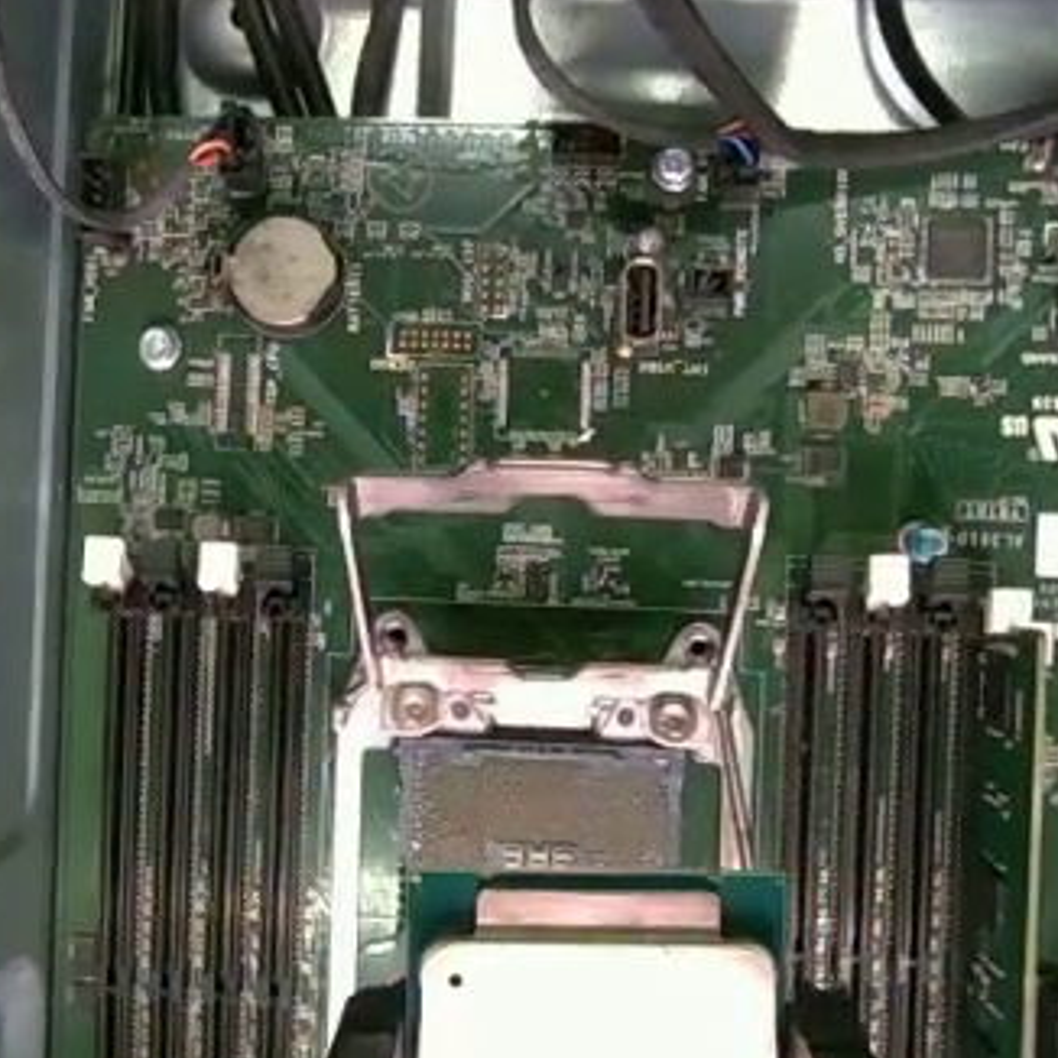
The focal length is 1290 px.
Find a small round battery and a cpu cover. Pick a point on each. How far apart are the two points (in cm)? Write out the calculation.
Small round battery: at (287, 274), depth ≈ 23.6 cm
Cpu cover: at (553, 498), depth ≈ 23.5 cm
Offset in the image plane ≈ 6.4 cm
Depth offset = 23.6 - 23.5 = 0.1 cm
Distance = sqrt(offset in the image plane^2 + depth offset^2) = sqrt(6.4^2 + 0.1^2) = 6.4 cm
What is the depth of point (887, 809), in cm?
23.0
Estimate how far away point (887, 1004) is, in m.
0.231
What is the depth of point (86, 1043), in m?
0.240
